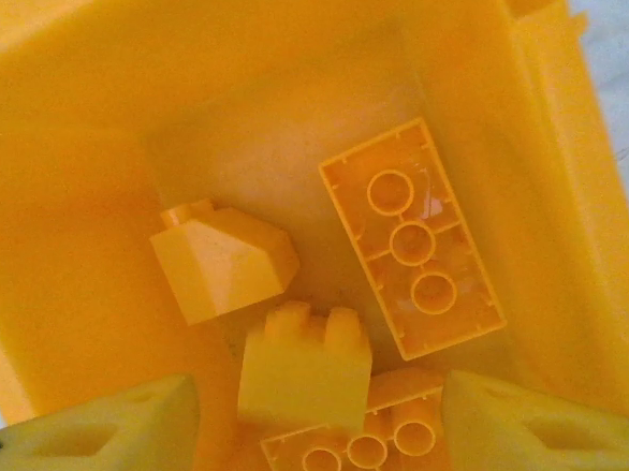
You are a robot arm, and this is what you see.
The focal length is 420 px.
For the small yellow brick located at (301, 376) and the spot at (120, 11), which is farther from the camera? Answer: the small yellow brick located at (301, 376)
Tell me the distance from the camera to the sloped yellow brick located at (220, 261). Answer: about 0.113 m
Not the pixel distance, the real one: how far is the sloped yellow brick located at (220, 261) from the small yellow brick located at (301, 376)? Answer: about 0.039 m
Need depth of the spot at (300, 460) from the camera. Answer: about 0.142 m
